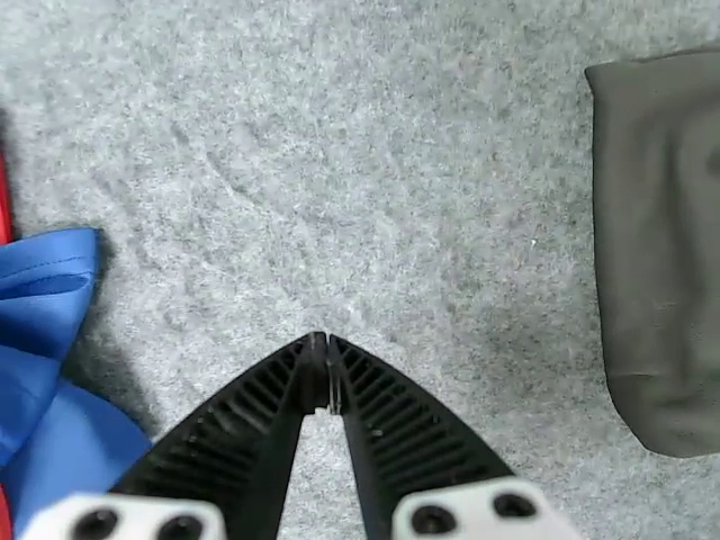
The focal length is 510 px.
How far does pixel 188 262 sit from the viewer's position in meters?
0.214

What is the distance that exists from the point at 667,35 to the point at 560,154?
55 mm

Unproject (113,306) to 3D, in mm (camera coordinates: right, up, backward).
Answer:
(-99, -18, -220)

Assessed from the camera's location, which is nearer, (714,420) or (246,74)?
(246,74)

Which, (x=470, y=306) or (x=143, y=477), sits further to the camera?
(x=470, y=306)

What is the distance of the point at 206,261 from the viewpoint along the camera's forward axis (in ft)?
0.702

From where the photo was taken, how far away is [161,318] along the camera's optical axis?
0.221 m

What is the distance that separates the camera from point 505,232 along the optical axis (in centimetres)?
20.9

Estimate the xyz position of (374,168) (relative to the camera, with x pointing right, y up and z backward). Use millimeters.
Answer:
(11, 38, -202)

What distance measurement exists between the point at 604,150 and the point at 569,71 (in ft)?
0.109

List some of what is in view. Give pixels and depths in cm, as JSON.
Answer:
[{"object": "olive shirt", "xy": [664, 249], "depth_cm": 21.0}, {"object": "blue shirt", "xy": [45, 339], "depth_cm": 20.7}]

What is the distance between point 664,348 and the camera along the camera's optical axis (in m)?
0.223

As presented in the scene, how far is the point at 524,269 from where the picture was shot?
0.214 metres

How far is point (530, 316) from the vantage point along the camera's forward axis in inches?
8.65

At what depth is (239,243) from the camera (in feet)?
0.694

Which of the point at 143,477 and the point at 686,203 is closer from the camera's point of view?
the point at 143,477

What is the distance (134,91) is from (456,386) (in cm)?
18.0

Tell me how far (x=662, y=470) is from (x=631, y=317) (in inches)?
3.27
